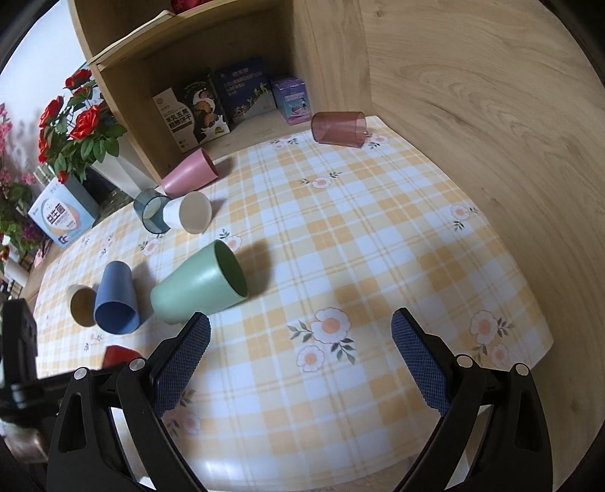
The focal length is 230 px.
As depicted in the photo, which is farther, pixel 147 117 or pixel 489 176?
pixel 147 117

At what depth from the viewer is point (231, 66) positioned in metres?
0.522

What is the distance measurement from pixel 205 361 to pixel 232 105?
0.721 m

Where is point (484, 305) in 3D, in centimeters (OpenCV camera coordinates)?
(20.7, 6.0, 19.4)

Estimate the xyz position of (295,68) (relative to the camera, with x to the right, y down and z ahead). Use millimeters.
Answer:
(-7, -495, 487)

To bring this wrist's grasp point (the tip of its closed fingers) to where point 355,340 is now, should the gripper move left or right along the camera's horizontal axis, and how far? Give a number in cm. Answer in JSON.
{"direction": "right", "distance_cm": 5.5}

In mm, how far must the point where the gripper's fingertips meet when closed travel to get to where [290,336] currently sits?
111

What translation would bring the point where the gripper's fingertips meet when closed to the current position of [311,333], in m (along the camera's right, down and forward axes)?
(0.012, 0.045, 0.096)

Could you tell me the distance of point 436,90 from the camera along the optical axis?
0.245 metres

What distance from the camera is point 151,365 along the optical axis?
0.214ft

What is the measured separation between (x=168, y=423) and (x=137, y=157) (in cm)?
56.1

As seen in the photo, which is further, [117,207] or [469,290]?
[117,207]

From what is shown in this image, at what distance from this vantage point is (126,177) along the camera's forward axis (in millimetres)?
453

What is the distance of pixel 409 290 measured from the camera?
22.9 centimetres

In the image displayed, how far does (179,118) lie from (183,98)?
0.064 m

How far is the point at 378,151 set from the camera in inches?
15.16

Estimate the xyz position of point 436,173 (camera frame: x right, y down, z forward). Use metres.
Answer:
(0.231, -0.131, 0.325)

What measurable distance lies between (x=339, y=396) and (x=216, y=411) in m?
0.129

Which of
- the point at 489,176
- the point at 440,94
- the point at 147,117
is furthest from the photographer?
the point at 147,117

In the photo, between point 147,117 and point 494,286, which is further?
point 147,117

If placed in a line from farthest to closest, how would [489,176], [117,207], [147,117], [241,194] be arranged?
[117,207]
[147,117]
[241,194]
[489,176]

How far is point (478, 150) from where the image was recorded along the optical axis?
22.5 centimetres

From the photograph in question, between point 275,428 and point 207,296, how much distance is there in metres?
0.149

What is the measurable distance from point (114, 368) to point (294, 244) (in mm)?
257

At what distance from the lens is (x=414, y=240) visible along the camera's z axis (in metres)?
0.263

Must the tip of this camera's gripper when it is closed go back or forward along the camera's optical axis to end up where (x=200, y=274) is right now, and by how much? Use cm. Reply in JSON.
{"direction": "forward", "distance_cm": 8.6}

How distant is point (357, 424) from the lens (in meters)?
0.163
